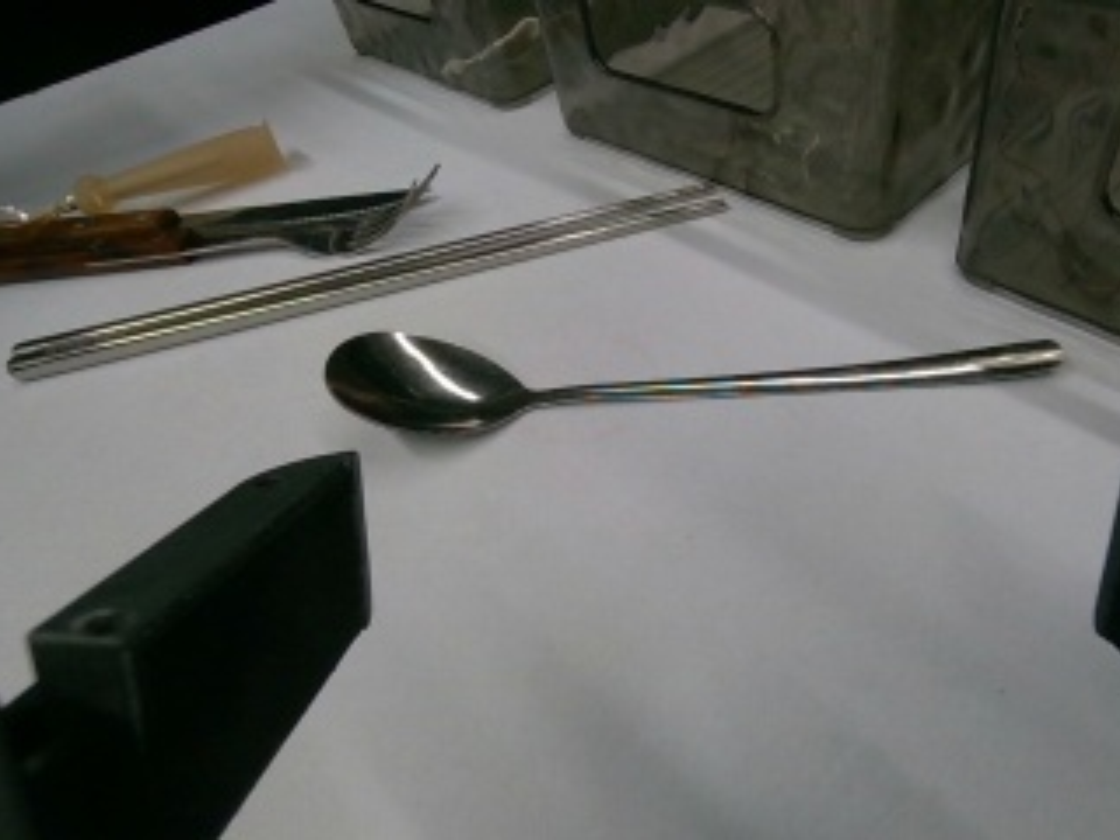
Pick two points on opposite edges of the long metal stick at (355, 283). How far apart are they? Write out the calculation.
Physical size: about 24.2 cm
Edge pixels: (7, 365), (720, 198)
Apparent size = sqrt((720 - 7)^2 + (365 - 198)^2) = 732 px
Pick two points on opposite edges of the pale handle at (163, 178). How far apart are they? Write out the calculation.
Physical size: about 7.9 cm
Edge pixels: (79, 204), (274, 146)
Apparent size = sqrt((274 - 79)^2 + (204 - 146)^2) = 203 px
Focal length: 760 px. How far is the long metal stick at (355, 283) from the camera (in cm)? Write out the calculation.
Distance from the camera = focal length * physical size / apparent size = 760 * 24.2 / 732 = 25.1 cm
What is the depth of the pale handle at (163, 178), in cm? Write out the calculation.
Distance from the camera = focal length * physical size / apparent size = 760 * 7.9 / 203 = 29.6 cm
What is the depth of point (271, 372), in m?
0.231
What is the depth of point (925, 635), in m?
0.143
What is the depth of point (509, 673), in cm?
15.1
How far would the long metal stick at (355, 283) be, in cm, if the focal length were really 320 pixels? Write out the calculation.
Distance from the camera = focal length * physical size / apparent size = 320 * 24.2 / 732 = 10.6 cm
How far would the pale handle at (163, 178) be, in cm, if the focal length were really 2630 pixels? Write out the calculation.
Distance from the camera = focal length * physical size / apparent size = 2630 * 7.9 / 203 = 102.3 cm
